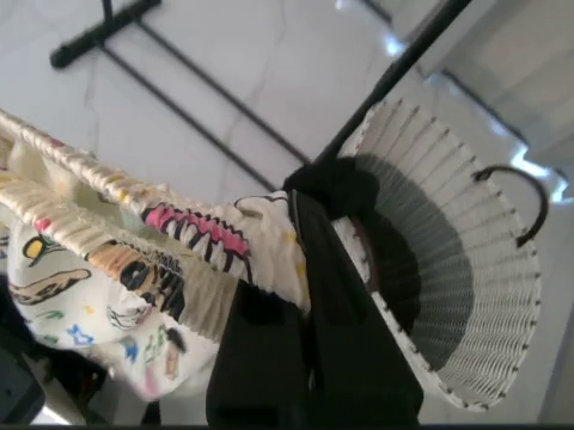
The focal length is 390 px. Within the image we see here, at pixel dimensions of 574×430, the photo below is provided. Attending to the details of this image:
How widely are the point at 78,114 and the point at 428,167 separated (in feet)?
2.838

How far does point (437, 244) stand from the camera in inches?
34.65

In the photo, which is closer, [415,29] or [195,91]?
[195,91]

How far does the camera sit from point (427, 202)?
0.849 m

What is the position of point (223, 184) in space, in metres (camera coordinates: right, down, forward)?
(-0.175, -0.082, 1.044)

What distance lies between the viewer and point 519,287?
0.698 meters

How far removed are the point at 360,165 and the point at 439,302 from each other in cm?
34.4

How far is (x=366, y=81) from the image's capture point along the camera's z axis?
1.325 meters

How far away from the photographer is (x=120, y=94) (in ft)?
3.374

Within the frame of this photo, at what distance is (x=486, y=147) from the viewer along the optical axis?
4.600 feet

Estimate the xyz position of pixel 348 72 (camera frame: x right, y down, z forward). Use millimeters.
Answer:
(204, -478, 1315)

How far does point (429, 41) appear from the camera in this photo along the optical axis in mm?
593

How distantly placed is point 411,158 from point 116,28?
2.932 feet

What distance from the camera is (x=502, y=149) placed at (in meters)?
1.425

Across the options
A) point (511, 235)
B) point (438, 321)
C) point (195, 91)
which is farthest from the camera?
point (195, 91)

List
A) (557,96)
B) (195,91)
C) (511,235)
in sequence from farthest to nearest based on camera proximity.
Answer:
(557,96)
(195,91)
(511,235)

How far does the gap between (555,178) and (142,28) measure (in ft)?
4.876

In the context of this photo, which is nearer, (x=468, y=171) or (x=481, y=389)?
(x=481, y=389)

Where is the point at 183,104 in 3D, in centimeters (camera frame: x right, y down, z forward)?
(-29.5, -31.5, 108.3)

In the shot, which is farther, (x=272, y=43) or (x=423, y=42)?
(x=272, y=43)

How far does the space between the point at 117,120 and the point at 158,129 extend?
10.9 cm

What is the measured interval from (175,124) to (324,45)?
1.979ft

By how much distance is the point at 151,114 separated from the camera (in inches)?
40.99
